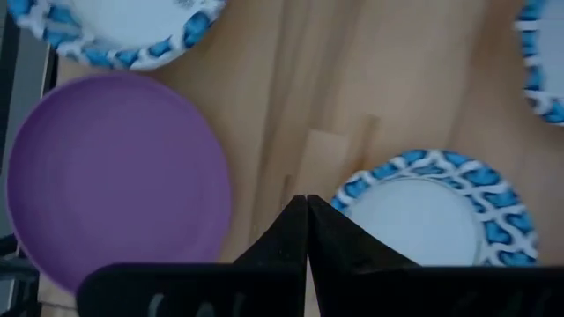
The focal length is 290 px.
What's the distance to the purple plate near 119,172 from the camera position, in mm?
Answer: The purple plate near 119,172 sits about 247 mm away.
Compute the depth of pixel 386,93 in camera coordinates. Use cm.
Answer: Close to 28 cm.
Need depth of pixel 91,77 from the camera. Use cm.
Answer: Estimated at 22 cm.
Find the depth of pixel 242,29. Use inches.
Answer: 9 in from the camera.
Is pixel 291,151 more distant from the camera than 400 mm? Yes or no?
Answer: No.
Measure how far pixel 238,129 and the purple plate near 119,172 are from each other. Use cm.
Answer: Estimated: 11 cm.
